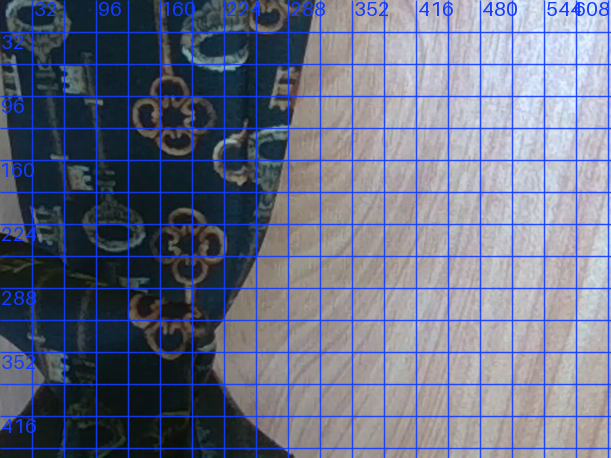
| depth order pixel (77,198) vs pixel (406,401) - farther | pixel (406,401) |
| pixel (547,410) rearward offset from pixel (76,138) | 4 centimeters |
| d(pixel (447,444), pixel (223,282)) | 5 centimeters |
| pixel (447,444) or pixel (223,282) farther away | pixel (447,444) |
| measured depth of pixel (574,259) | 14 centimeters |
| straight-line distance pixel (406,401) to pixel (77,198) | 6 centimeters |
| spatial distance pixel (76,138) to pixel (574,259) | 7 centimeters |
